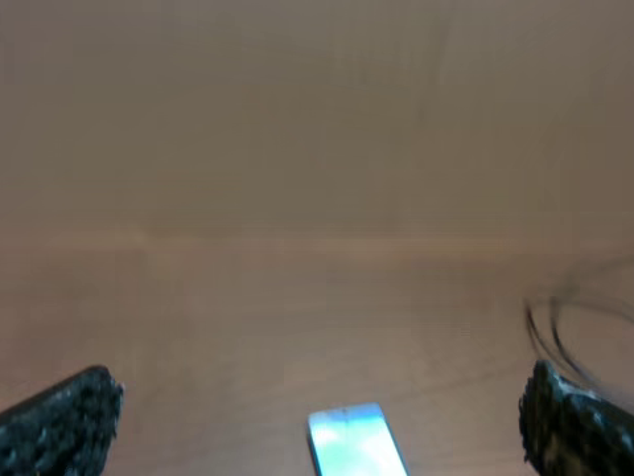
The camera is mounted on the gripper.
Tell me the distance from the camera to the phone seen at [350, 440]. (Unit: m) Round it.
0.38 metres.

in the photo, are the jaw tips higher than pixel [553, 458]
Yes.

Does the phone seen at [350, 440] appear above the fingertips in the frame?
No.

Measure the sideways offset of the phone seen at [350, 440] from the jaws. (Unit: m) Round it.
Right by 0.02 metres.

